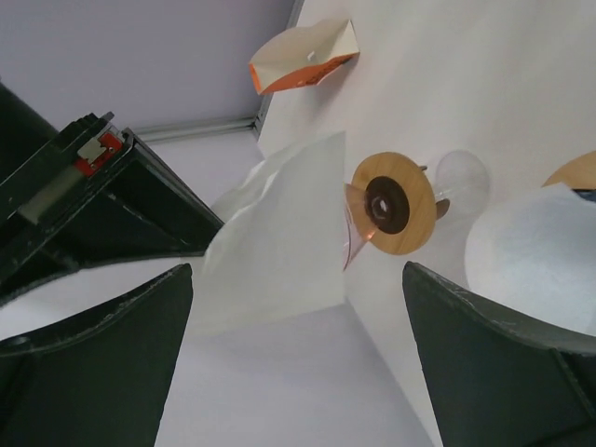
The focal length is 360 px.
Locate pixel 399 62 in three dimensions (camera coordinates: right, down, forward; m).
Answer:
(0.141, -0.234, 0.518)

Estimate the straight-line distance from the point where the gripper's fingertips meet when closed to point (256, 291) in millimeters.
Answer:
73

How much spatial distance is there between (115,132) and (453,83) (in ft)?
1.424

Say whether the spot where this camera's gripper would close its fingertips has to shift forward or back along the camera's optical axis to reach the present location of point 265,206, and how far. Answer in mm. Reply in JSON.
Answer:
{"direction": "forward", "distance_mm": 51}

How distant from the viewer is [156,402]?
0.112 meters

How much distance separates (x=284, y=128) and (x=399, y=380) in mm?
580

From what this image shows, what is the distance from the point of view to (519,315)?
91 mm

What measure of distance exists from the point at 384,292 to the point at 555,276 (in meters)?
0.463

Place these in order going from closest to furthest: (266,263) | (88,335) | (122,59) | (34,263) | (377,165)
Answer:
(88,335) → (34,263) → (266,263) → (377,165) → (122,59)

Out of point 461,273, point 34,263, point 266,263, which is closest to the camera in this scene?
point 34,263

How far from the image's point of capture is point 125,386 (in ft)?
0.304

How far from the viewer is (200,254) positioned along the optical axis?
0.209 metres

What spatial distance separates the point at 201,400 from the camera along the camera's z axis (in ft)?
1.980

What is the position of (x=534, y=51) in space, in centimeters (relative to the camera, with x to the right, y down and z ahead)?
(24.4, -18.3, 37.8)

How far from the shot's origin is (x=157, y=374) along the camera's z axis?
0.113 m

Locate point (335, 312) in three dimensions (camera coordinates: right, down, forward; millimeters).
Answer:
(73, 183, 776)

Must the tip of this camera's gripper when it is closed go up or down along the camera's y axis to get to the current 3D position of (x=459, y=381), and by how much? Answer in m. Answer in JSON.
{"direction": "down", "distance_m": 0.024}

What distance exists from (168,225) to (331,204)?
0.089m

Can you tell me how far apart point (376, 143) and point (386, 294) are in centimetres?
27.8

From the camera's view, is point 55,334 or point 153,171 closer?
point 55,334

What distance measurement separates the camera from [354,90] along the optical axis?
0.605 meters

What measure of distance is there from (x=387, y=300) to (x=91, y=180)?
604mm

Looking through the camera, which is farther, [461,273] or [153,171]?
[461,273]

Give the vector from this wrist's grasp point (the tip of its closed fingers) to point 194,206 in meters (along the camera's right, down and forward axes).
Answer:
(-0.055, -0.028, 0.044)

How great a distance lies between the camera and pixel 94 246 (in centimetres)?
18.0

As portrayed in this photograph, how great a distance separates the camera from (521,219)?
222 millimetres

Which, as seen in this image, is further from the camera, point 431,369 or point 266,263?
point 266,263
